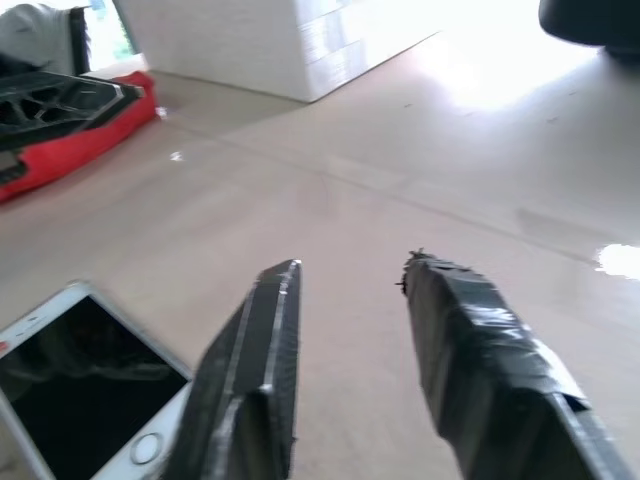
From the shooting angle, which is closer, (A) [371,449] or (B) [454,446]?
(B) [454,446]

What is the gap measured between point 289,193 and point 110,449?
153mm

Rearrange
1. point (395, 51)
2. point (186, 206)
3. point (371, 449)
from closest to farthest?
point (371, 449)
point (186, 206)
point (395, 51)

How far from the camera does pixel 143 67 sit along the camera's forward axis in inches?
24.11

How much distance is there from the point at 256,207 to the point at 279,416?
0.588 feet

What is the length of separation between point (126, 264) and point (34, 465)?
10.4cm

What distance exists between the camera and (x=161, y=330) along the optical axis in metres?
0.171

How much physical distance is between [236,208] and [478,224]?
0.133 meters

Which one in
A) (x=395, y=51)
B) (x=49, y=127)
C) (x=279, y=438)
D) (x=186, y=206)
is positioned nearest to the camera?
(x=279, y=438)

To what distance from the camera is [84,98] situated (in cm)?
17.0

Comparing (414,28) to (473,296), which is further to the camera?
(414,28)

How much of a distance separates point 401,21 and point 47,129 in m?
0.314

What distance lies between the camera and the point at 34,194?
12.24 inches

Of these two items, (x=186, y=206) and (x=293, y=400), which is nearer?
(x=293, y=400)

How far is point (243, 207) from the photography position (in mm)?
234

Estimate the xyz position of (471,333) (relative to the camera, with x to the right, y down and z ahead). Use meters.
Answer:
(0.025, 0.015, 0.063)

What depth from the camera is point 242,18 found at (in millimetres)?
318

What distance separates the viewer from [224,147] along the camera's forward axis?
0.303m

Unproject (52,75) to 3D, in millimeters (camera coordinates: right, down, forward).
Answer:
(-109, -68, 162)

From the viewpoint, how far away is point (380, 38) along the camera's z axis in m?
0.349

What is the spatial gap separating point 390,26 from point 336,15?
0.069 metres

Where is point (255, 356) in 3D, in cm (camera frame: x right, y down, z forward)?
(-0.9, 1.8, 6.2)

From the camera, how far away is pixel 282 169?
0.258m
